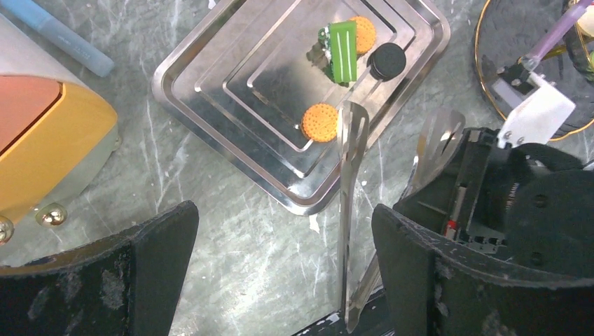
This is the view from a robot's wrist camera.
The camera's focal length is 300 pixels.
Prompt: in the photo, which way should the gripper shift sideways to get in line with the dotted orange biscuit at (320, 117)?
Response: Right.

Prompt: The silver tray at (238, 80) right of hand? (Y/N)
Response: N.

Prompt: Is it true that advancing the gripper 10 centimeters would make its fingertips undershoot the dotted orange biscuit at (320, 117)? (Y/N)
Response: Y.

